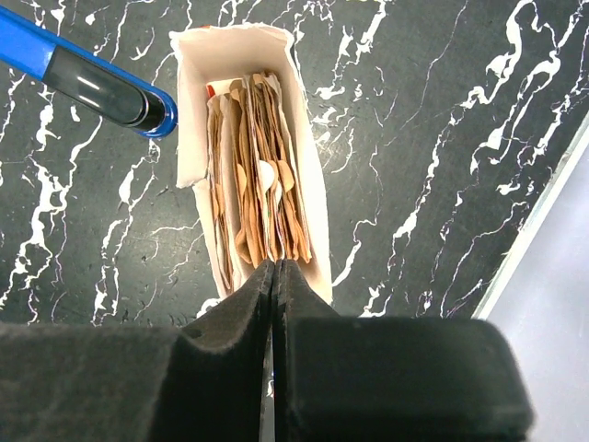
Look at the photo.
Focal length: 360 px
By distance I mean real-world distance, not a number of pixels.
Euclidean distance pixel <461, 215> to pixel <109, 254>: 31 centimetres
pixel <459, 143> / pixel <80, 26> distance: 31 centimetres
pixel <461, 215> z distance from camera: 34 centimetres
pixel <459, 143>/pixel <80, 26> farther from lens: pixel <459, 143>
